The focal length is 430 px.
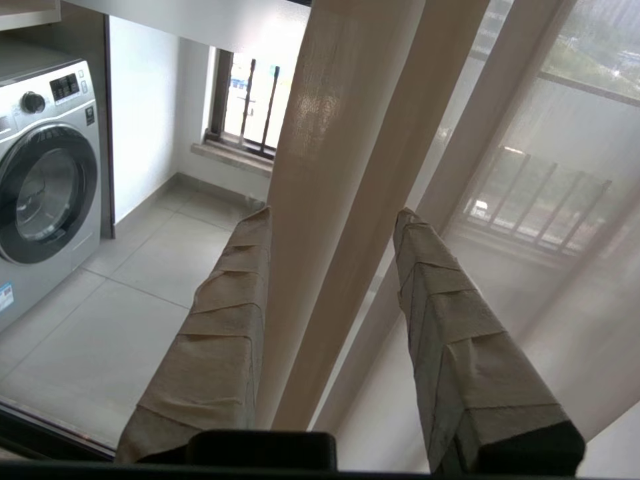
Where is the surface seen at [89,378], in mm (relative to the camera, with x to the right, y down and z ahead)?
(-793, 478, 1441)

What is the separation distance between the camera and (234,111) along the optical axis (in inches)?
91.68

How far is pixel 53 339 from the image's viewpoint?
1.52 m

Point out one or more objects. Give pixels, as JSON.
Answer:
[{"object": "curtains", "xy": [331, 167]}]

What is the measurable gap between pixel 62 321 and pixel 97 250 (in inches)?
15.77

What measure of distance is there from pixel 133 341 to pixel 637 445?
204.7 cm

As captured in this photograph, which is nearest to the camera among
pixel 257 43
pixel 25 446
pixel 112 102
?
pixel 257 43

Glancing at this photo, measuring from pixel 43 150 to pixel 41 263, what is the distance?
432 millimetres

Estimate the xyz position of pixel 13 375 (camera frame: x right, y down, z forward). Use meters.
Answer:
(-1.023, 0.451, 1.381)

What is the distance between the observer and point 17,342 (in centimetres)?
147.0

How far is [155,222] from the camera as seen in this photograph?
2.13 metres

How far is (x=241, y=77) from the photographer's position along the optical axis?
7.264 ft

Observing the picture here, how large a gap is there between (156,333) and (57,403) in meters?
0.40

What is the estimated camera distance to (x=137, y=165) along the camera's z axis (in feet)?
6.45

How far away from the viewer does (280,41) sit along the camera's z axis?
48.5cm

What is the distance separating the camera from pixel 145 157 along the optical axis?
202.7cm

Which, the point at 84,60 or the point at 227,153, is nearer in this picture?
the point at 84,60

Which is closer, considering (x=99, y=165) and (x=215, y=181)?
(x=99, y=165)
